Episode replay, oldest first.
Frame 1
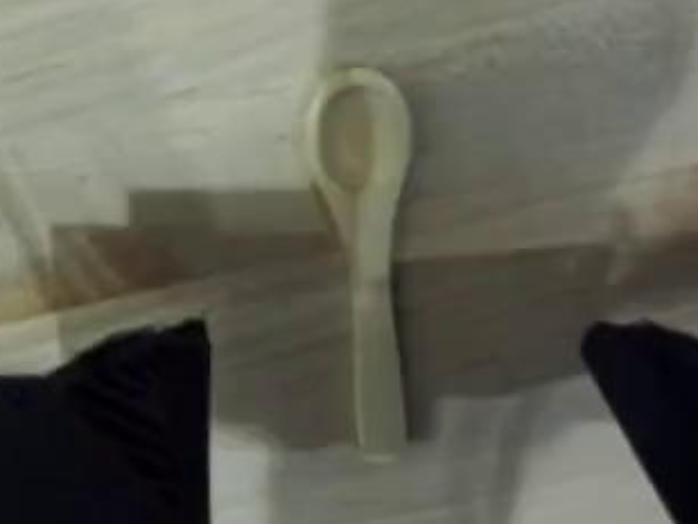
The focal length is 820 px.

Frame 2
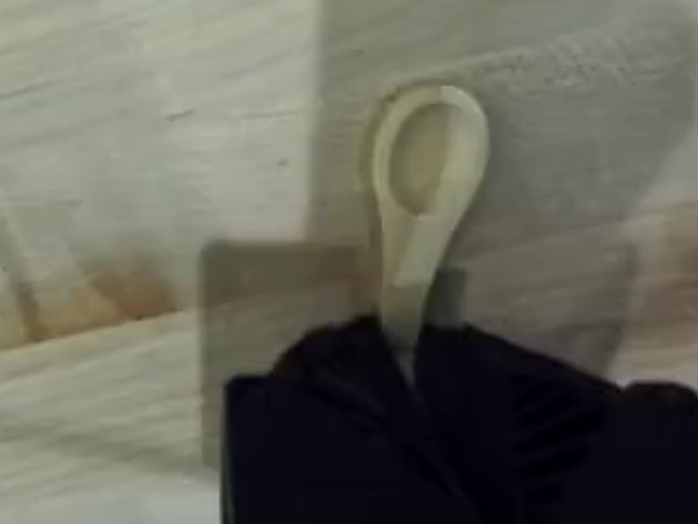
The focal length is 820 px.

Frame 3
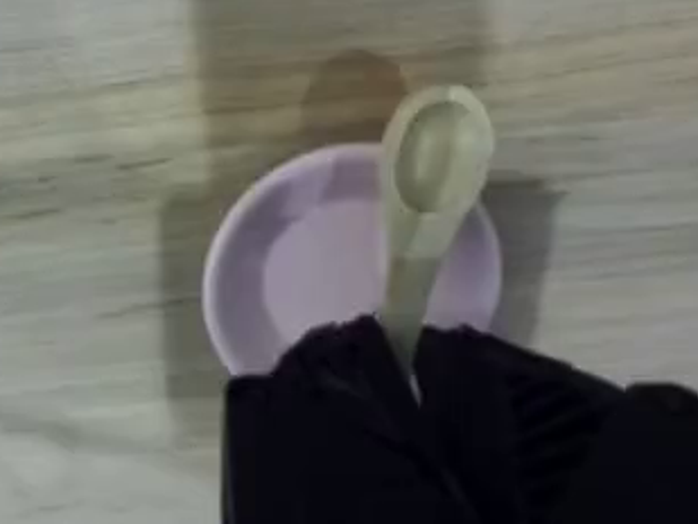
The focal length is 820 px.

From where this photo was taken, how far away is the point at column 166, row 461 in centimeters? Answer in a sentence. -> The point at column 166, row 461 has a depth from the camera of 24.1 centimetres.
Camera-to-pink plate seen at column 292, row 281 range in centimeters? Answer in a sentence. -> As far as I can tell, the pink plate seen at column 292, row 281 is 22.3 centimetres from the camera.
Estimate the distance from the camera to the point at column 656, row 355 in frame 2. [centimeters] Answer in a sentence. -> Along the camera's viewing axis, the point at column 656, row 355 in frame 2 is 22.8 centimetres out.
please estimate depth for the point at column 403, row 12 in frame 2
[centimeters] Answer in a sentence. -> The picture puts the point at column 403, row 12 in frame 2 at a depth of 18.3 centimetres.
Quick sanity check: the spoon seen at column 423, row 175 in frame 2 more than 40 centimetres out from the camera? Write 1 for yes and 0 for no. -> 0
